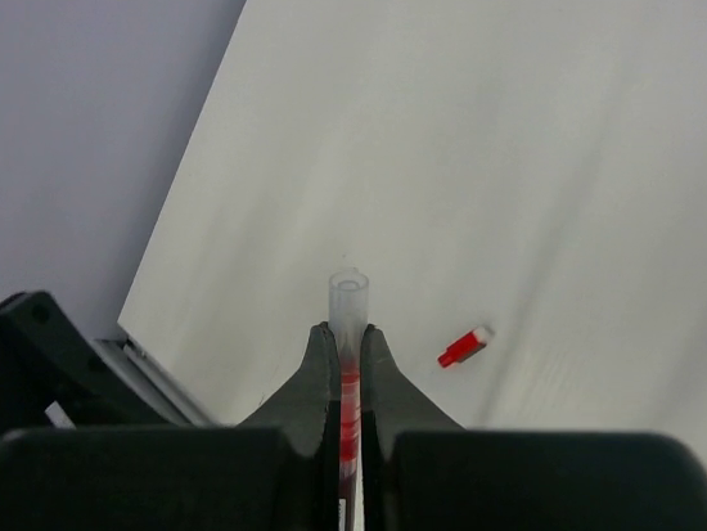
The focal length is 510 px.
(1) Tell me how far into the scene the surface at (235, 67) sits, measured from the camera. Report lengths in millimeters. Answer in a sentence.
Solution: I'd estimate 602 mm.
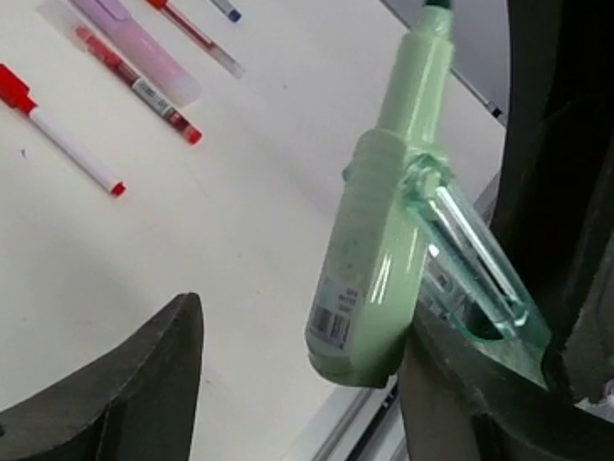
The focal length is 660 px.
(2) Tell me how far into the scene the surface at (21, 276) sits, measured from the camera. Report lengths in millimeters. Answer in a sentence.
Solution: I'd estimate 342 mm.
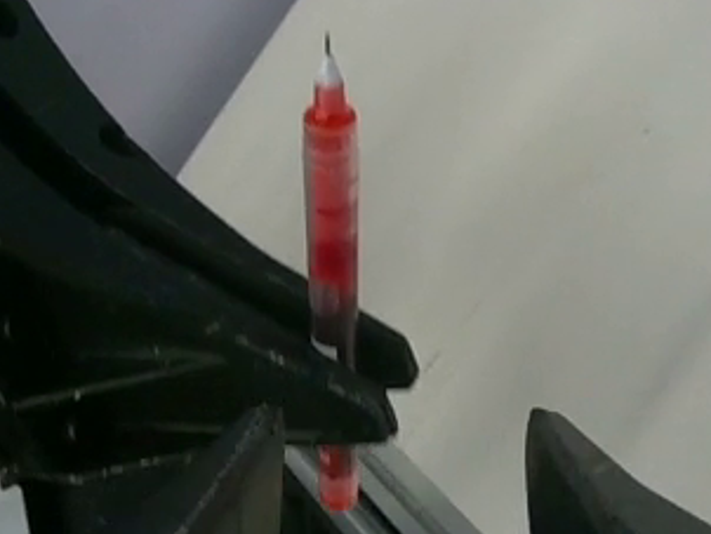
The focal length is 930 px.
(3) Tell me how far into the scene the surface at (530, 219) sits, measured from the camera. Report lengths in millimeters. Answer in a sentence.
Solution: I'd estimate 462 mm.
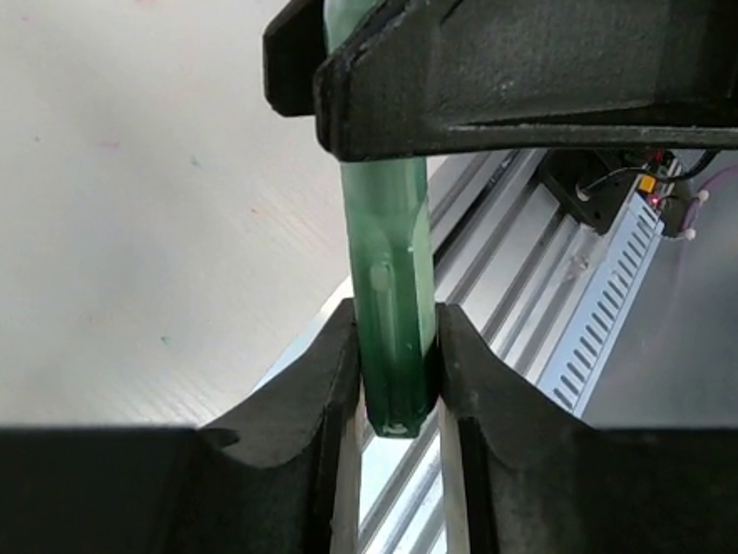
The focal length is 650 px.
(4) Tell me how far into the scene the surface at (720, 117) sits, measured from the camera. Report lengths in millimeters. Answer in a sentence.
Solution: I'd estimate 96 mm.
